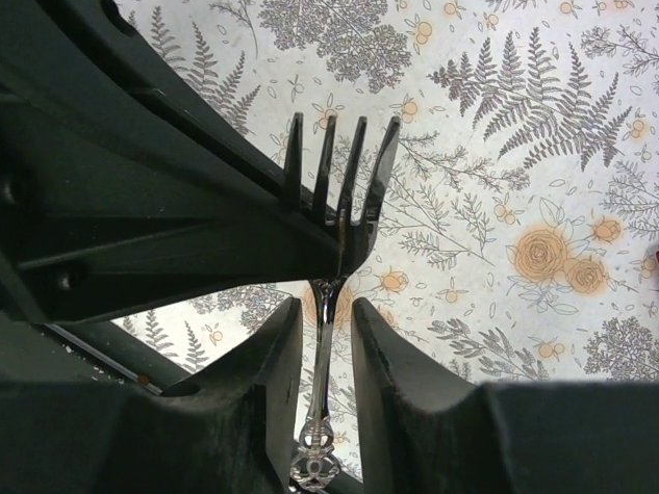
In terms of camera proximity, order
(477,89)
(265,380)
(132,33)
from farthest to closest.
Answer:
1. (477,89)
2. (132,33)
3. (265,380)

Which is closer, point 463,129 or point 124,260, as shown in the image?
point 124,260

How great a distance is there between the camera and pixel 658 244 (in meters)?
0.355

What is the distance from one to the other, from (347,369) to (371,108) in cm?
20.5

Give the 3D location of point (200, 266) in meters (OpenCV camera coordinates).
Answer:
(-0.035, 0.005, 0.123)

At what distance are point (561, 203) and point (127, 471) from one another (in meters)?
0.379

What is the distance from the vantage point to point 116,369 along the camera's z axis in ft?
1.178

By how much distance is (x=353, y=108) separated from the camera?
1.133 feet

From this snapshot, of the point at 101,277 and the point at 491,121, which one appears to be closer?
the point at 101,277

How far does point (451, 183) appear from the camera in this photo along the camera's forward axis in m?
0.350

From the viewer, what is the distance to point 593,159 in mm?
350

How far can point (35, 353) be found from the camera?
355 mm

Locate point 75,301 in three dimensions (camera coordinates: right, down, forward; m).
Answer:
(-0.067, 0.014, 0.117)

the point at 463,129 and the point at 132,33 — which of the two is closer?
the point at 132,33

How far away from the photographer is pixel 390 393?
0.236ft

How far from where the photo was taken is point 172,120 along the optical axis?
4.06 inches

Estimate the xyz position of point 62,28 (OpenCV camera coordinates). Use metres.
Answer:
(-0.053, -0.043, 0.088)

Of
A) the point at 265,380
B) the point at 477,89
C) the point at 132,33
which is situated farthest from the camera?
the point at 477,89

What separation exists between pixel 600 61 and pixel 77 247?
1.265 ft

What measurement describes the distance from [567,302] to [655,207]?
101mm

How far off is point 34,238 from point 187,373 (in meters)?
0.282

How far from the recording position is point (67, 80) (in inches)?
3.19
